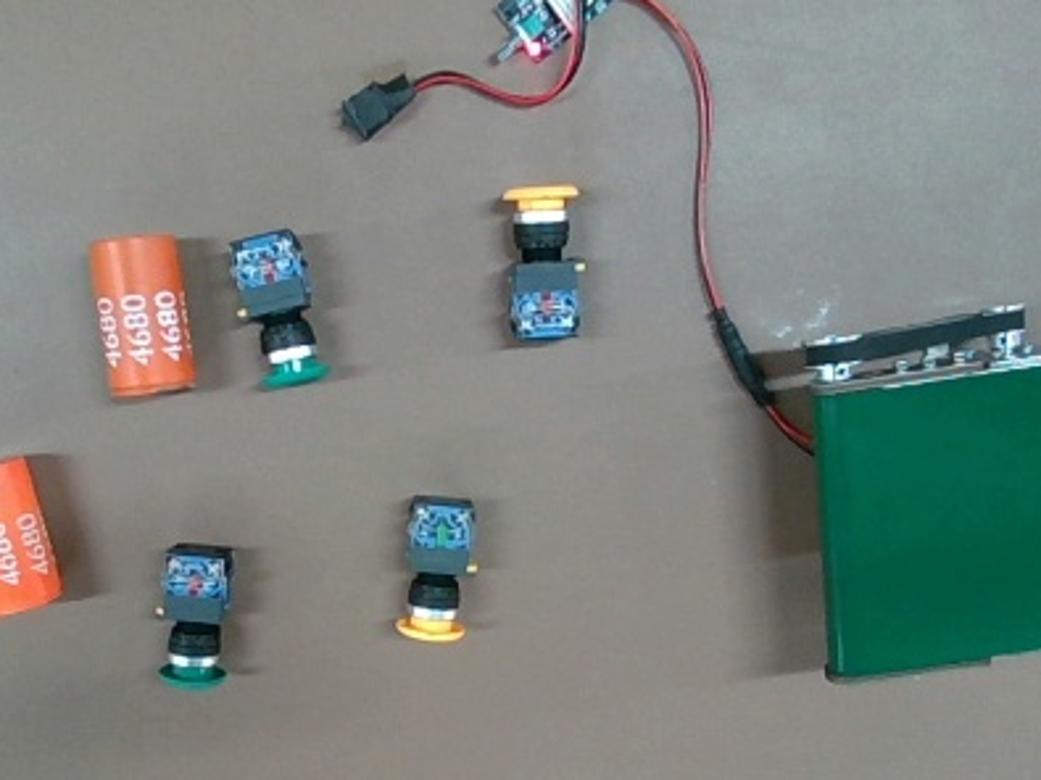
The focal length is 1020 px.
**Is a small leftward camera yaw a good way to centre the orange cylinder at x=133, y=275?**
yes

**If I tell you to grab whichever is farther left in the image, which do you take, the black connector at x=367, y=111 or the orange cylinder at x=133, y=275?**
the orange cylinder

